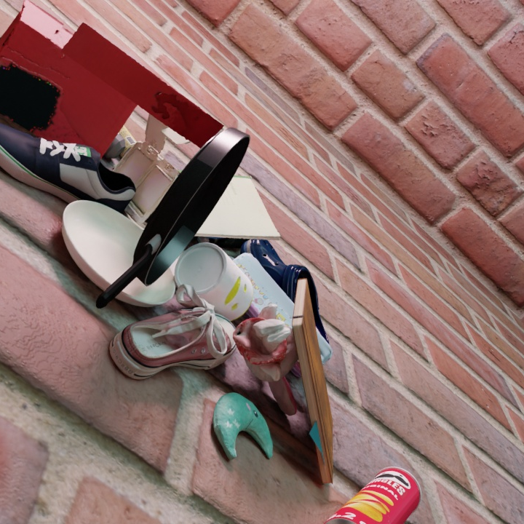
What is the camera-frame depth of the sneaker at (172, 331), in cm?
83.8
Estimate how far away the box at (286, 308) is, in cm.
104.9
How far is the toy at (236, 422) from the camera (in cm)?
82.6
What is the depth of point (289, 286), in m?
1.140
